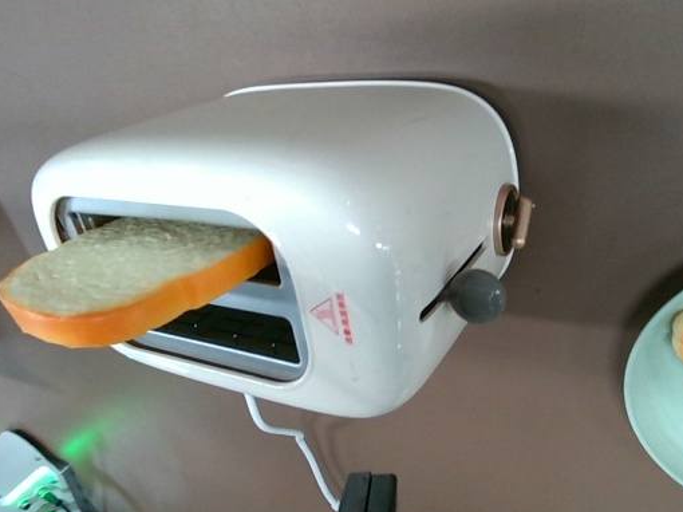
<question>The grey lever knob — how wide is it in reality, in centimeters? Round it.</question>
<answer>about 2 centimetres</answer>
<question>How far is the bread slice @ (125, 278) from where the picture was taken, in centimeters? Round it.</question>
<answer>about 20 centimetres</answer>
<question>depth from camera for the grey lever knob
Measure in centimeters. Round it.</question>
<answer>about 21 centimetres</answer>
